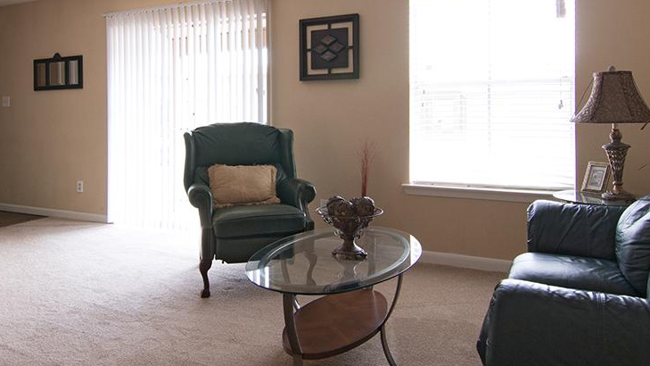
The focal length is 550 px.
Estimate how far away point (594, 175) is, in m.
3.33
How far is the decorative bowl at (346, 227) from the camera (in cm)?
270.6
